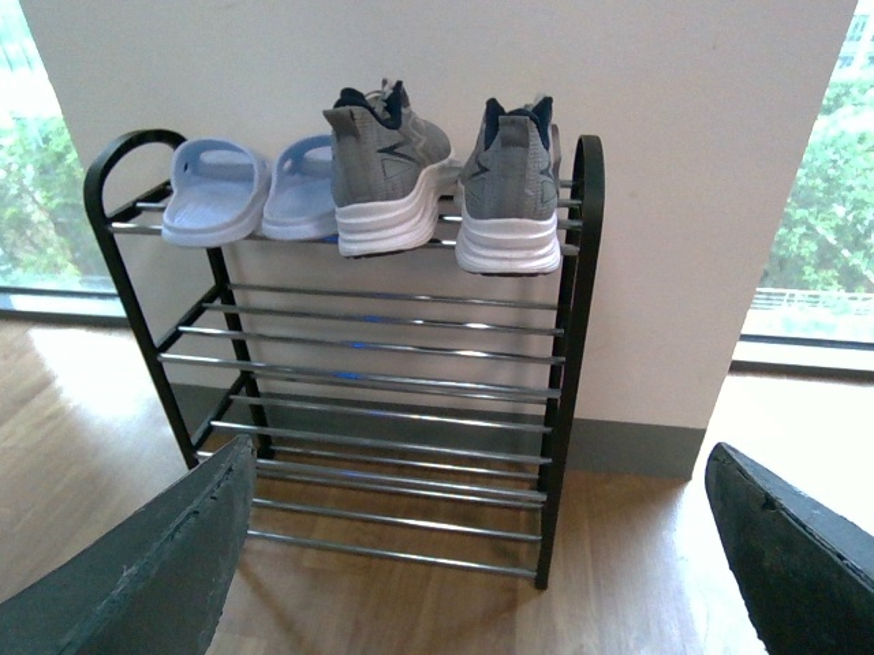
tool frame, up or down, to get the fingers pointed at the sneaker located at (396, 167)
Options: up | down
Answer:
down
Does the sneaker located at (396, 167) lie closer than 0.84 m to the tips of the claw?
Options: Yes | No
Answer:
Yes
